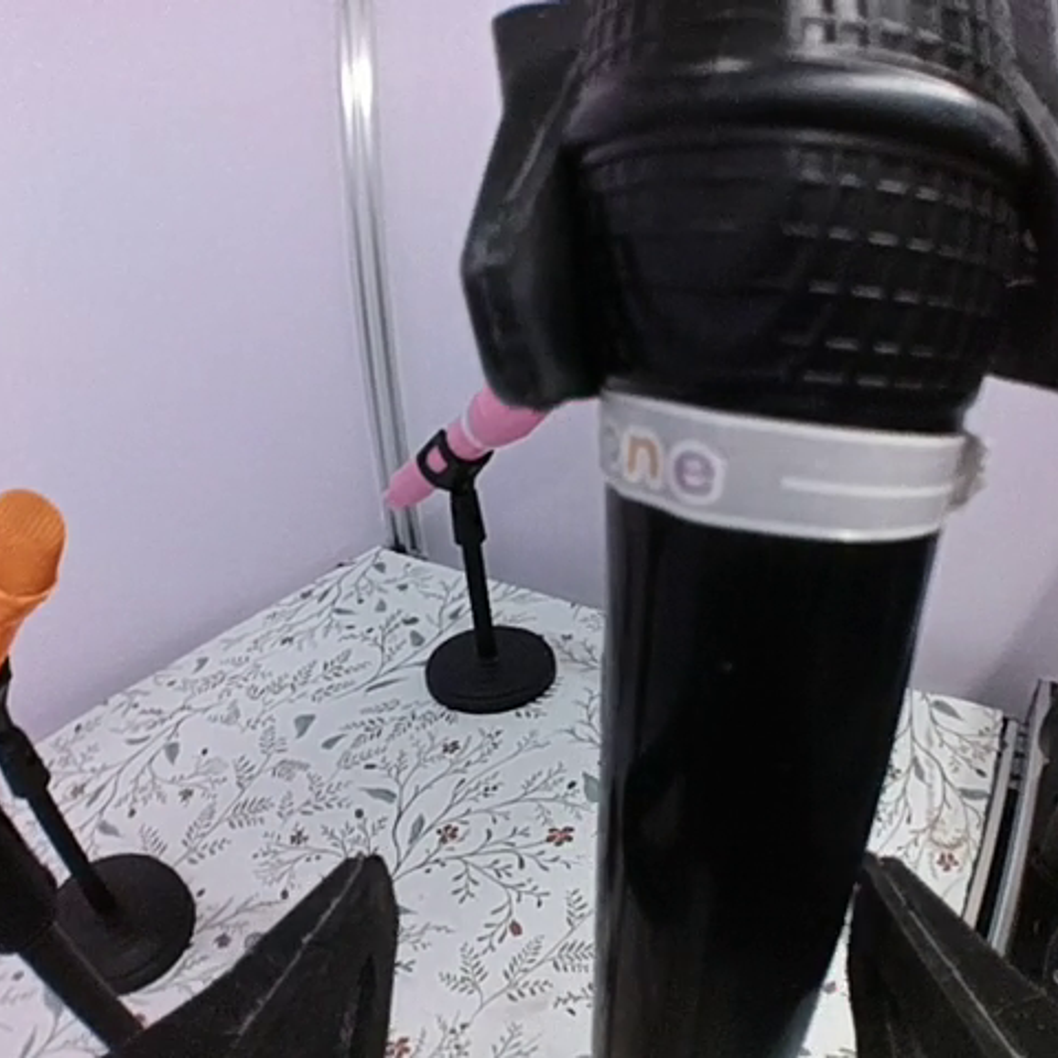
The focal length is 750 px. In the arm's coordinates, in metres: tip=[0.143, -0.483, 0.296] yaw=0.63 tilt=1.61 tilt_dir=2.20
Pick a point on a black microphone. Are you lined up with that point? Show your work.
Black microphone: at (768, 750)
Where the gripper would land if lowered straight down: (619, 898)
Error right in the picture ≈ 0.015 m
Error up in the picture ≈ -0.011 m (measured parallel to the ground, though from here the point appears above the landing spot)
Picture right, in the arm's axes = (cos(yaw), sin(yaw)) = (cos(0.63), sin(0.63)) = (0.808, 0.589)
Picture up, in the arm's axes = (-sin(yaw), cos(yaw)) = (-0.589, 0.808)
Move = error right · picture right + error up · picture up = 0.015 · (0.808, 0.589) + (-0.011) · (-0.589, 0.808) = (0.019, 0.000) m
New position = tip + move = (0.143, -0.483) + (0.019, 0.000) = (0.162, -0.483) m
Length of the move = √(0.019² + 0.000²) = 0.019 m
Lined up (within 0.02 m)? 0.019 < 0.02, so yes
